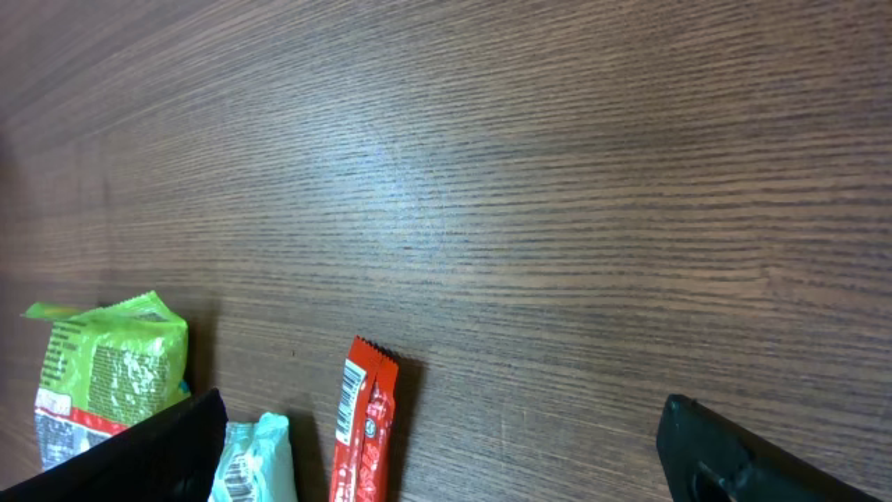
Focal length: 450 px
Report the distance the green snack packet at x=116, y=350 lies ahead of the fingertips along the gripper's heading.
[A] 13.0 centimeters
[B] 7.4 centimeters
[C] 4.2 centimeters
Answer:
[A]
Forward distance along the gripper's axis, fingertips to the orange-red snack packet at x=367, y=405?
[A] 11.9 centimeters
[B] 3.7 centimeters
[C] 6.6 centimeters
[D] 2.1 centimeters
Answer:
[C]
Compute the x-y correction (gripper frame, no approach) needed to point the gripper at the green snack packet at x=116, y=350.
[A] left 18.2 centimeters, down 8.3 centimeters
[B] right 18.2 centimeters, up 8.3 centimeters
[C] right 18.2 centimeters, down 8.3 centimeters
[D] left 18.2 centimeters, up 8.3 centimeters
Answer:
[A]
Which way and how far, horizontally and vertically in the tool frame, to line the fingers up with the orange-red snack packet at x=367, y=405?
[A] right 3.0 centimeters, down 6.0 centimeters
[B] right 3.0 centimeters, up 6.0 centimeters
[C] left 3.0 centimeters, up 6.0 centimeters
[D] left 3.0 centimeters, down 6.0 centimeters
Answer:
[D]
